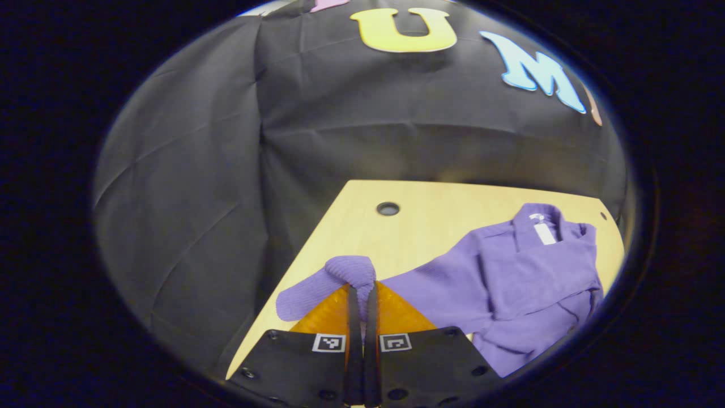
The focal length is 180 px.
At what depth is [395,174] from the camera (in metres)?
0.606

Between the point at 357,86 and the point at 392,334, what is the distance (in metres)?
0.681

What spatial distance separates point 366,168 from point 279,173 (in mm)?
440

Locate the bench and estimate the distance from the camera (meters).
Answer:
(419, 226), 0.383 meters

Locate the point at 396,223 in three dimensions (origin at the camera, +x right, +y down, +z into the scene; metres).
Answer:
(0.078, 0.044, 0.406)

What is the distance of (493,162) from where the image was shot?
45.8 centimetres

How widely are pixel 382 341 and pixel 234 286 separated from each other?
93.5 cm

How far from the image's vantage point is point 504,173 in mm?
464

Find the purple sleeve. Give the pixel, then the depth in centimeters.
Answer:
(340,277), 15.7 centimeters

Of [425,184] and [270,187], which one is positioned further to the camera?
[270,187]

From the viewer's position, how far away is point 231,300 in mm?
602

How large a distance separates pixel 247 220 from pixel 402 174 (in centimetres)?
74.1

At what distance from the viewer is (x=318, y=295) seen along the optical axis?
0.149 metres

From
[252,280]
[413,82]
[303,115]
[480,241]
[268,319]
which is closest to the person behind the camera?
[268,319]

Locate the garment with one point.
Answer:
(527, 272)

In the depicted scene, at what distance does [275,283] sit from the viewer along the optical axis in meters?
0.925

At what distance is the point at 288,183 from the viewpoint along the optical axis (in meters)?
0.808

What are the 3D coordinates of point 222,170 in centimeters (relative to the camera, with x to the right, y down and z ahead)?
(-60.8, -17.7, 60.1)

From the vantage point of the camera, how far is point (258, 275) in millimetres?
805

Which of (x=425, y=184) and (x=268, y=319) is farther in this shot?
(x=425, y=184)
